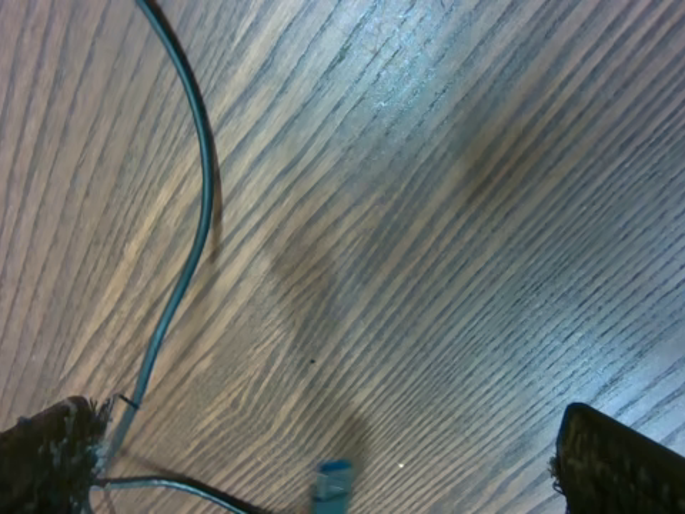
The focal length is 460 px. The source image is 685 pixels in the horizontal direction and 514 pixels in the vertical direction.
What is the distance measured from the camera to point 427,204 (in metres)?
0.15

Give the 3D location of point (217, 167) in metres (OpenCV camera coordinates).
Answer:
(-0.044, -0.032, 0.164)

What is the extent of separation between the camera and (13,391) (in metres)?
0.23

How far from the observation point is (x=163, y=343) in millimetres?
197

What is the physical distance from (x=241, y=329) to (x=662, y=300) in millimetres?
145

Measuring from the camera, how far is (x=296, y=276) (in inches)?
6.70

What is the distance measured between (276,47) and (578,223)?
108 mm

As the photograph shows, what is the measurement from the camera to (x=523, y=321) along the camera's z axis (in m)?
0.15

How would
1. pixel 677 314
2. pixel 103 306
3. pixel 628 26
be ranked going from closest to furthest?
pixel 628 26 < pixel 677 314 < pixel 103 306

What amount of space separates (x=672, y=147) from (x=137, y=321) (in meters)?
0.20

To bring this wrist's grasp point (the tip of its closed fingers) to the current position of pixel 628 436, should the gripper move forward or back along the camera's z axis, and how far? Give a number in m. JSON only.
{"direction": "back", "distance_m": 0.017}

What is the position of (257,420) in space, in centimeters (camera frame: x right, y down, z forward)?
(-3.6, 7.0, 19.8)

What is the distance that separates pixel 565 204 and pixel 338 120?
0.243ft

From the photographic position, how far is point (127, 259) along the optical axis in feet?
0.61

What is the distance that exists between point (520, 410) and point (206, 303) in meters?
0.12

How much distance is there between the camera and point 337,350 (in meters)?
0.18

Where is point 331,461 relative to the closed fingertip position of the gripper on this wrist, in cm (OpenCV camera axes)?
(-0.3, 5.2, 10.0)

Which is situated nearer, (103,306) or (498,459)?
(498,459)

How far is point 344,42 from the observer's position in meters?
0.14

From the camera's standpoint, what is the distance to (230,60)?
0.493 ft

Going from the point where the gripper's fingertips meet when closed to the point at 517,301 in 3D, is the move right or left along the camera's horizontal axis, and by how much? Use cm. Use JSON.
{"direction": "right", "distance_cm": 5.9}

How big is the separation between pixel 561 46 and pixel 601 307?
0.08 meters

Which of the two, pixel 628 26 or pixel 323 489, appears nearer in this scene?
pixel 628 26

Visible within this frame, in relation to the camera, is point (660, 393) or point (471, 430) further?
point (471, 430)

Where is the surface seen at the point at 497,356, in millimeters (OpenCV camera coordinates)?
(53, 34, 161)

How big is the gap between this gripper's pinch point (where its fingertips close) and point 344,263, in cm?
7.6

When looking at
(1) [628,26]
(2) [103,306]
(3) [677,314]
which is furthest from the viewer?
(2) [103,306]
